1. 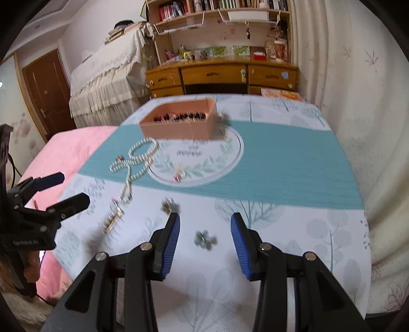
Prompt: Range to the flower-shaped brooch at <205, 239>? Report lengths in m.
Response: 0.185

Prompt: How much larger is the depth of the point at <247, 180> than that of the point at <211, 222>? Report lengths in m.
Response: 0.039

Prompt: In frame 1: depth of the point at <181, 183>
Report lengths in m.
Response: 0.254

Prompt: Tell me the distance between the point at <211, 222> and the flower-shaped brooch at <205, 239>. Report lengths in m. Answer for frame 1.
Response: 0.025

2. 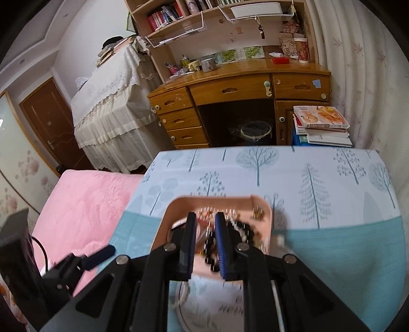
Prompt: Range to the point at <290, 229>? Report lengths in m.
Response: 0.214

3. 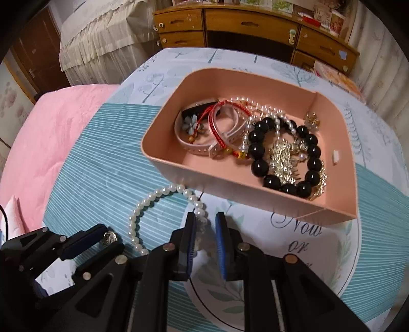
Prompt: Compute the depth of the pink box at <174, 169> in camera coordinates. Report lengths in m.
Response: 0.109

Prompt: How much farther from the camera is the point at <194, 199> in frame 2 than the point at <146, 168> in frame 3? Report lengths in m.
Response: 0.117

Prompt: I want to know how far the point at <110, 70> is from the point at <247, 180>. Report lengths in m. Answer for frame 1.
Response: 1.657

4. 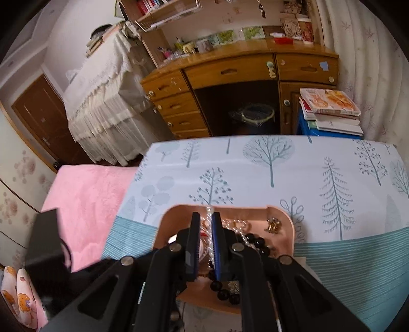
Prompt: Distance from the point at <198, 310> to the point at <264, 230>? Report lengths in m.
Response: 0.149

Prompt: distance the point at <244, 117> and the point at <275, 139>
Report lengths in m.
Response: 0.809

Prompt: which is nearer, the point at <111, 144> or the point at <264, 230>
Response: point at <264, 230>

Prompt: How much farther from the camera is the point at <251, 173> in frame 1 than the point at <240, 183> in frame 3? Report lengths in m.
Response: 0.153

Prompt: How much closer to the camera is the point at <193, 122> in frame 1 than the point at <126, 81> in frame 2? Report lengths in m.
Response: 0.639

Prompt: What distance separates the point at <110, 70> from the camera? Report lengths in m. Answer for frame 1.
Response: 1.063

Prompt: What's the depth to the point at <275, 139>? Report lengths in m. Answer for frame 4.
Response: 0.280

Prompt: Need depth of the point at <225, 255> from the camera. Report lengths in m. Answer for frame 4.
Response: 0.075

